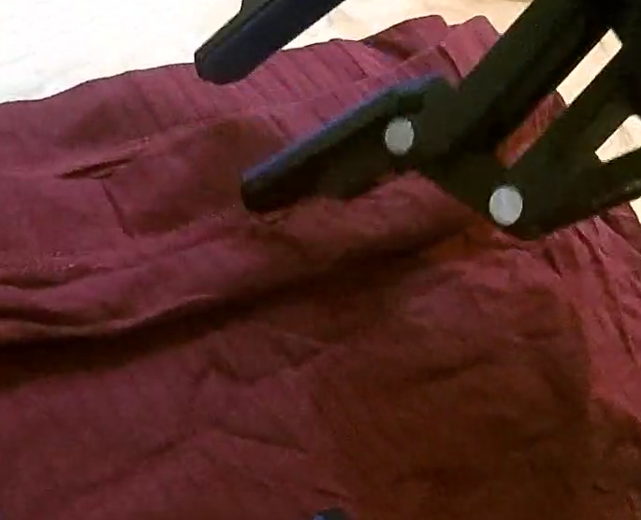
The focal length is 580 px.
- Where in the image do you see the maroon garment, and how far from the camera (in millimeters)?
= 166,388, 155 mm
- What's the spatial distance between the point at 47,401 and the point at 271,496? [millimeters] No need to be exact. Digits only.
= 69
